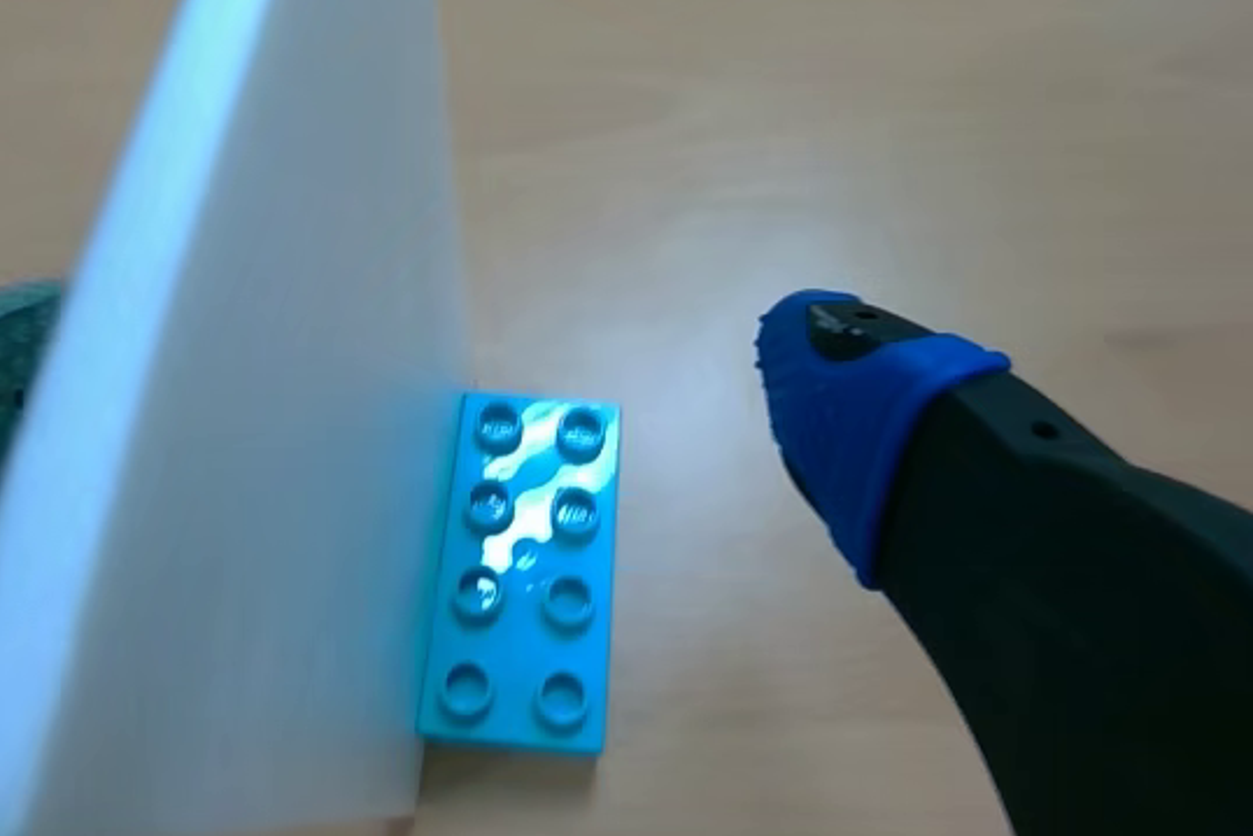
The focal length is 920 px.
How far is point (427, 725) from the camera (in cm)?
16.4
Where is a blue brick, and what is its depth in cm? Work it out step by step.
Position in the image: (518, 574)
Edges: (510, 747), (539, 399)
Apparent size = √((539 - 510)² + (747 - 399)²) = 349 px
Real size ≈ 6.6 cm
Distance = focal length · real size / apparent size = 920 · 6.6 / 349 = 17.4 cm
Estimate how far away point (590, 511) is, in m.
0.180
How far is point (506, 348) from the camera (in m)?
0.230
